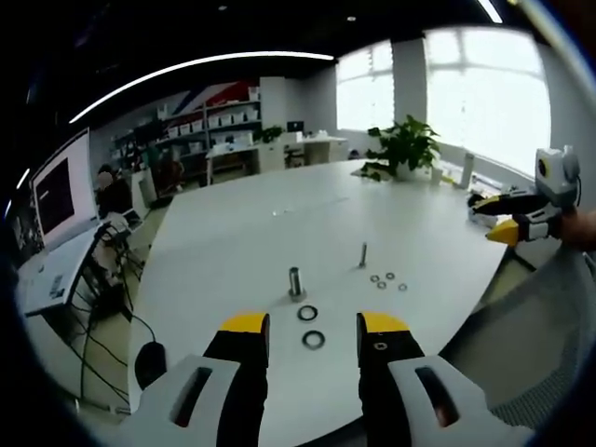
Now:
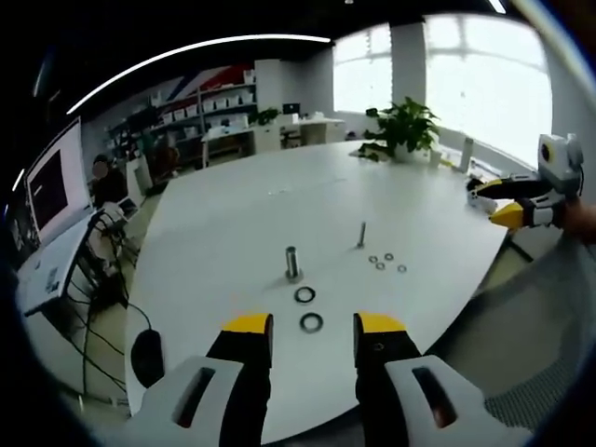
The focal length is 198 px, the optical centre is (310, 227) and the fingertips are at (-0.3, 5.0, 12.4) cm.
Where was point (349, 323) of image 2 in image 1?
[352, 326]
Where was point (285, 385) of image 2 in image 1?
[287, 396]
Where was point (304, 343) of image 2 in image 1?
[307, 358]
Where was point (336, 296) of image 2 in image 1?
[338, 314]
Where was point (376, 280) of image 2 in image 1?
[377, 299]
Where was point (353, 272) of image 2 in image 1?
[355, 291]
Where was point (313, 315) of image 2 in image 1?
[315, 332]
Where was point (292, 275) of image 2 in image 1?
[295, 293]
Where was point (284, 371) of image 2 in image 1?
[285, 382]
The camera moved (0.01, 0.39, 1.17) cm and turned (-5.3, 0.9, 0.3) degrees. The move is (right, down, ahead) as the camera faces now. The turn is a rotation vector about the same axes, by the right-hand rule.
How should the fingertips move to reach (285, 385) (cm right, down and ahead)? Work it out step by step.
Match in image 1: (287, 396)
Lens distortion: too large to triangulate
Estimated depth ≈ 19.2 cm
Right of the camera ≈ -3.3 cm
Down from the camera ≈ 20.1 cm
Offset = (right, down, depth) − fingertips = (-3.3, 20.1, 19.2) − (-0.3, 5.0, 12.4) = (-3.0, 15.1, 6.8) cm
Between the fingers? no
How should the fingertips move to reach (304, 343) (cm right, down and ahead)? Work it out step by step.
Match in image 1: (307, 358)
Lens distortion: too large to triangulate
Estimated depth ≈ 24.4 cm
Right of the camera ≈ -0.8 cm
Down from the camera ≈ 16.2 cm
Offset = (right, down, depth) − fingertips = (-0.8, 16.2, 24.4) − (-0.3, 5.0, 12.4) = (-0.5, 11.2, 12.0) cm
Between the fingers? no
